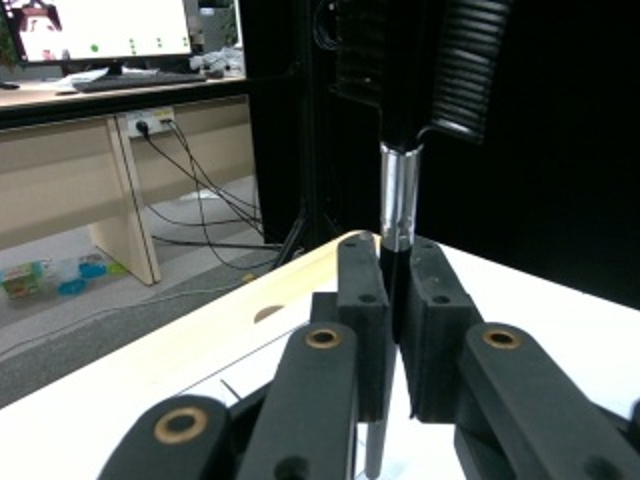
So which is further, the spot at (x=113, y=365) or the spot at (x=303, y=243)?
spot at (x=303, y=243)
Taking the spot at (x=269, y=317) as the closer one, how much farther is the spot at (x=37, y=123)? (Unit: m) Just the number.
0.44
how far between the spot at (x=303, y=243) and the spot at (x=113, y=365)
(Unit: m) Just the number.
1.18
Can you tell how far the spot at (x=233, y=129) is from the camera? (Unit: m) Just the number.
1.77
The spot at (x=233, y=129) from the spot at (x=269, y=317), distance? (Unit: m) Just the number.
1.43
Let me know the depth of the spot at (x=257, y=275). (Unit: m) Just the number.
1.79
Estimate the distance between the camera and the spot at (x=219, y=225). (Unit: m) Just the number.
2.24
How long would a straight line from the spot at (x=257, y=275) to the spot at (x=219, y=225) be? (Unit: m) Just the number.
0.56
